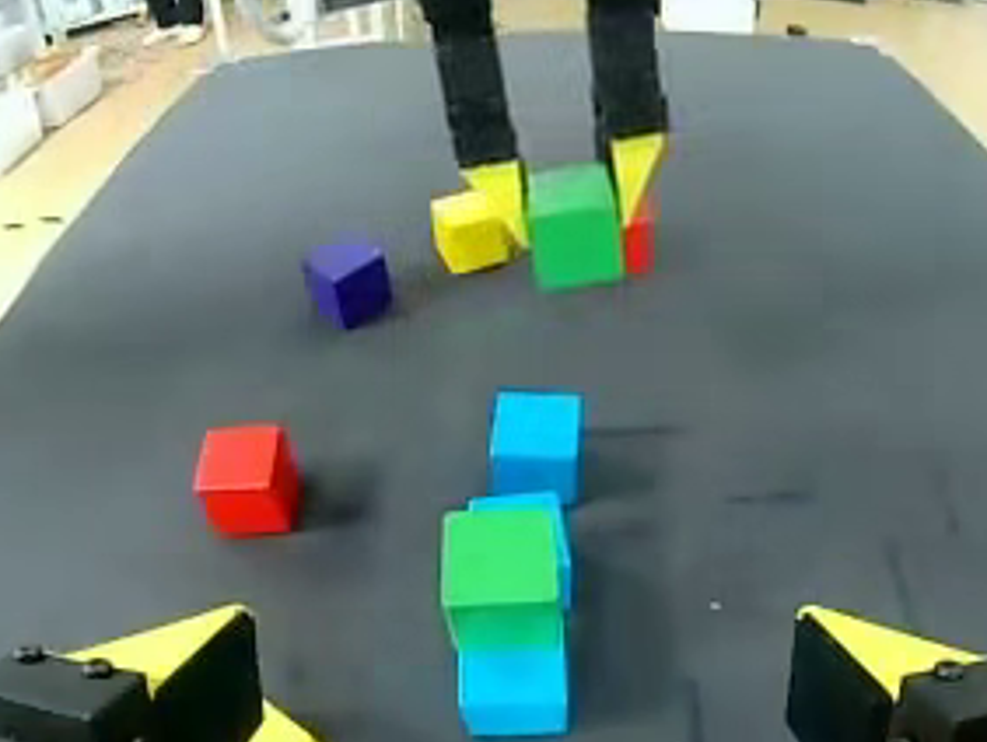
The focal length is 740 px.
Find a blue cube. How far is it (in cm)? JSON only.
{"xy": [540, 421], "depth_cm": 26.3}
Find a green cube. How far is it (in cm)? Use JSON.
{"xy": [572, 201], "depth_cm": 24.2}
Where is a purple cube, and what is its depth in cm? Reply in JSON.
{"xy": [344, 278], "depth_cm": 32.9}
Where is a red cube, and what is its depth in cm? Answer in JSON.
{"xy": [243, 474], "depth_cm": 24.6}
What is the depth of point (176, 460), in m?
0.29
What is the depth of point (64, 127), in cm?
249.7
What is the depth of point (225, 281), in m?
0.38
